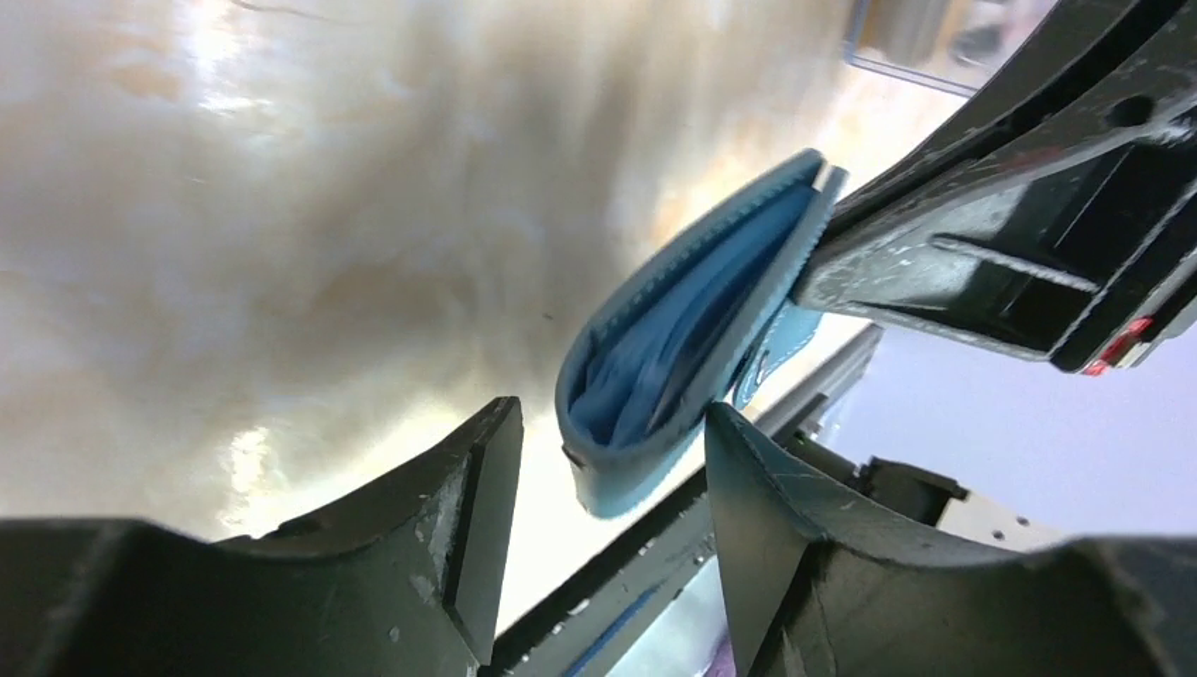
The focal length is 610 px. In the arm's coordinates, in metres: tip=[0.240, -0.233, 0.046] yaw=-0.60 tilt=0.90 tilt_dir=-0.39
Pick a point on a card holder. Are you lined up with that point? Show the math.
Card holder: pixel (693, 323)
Going straight down, the gripper lands at: (500, 352)
Error right in the image ≈ 0.011 m
Error up in the image ≈ 0.030 m
Image right, in the arm's axes = (cos(yaw), sin(yaw)) = (cos(-0.60), sin(-0.60)) = (0.825, -0.565)
Image up, in the arm's axes = (-sin(yaw), cos(yaw)) = (0.565, 0.825)
Move = error right × image right + error up × image up = 0.011 × (0.825, -0.565) + 0.030 × (0.565, 0.825) = (0.026, 0.019) m
New position = tip + move = (0.240, -0.233) + (0.026, 0.019) = (0.266, -0.214) m
Length of the move = √(0.026² + 0.019²) = 0.032 m
Lined up (within 0.02 m)? 0.032 ≥ 0.02, so no
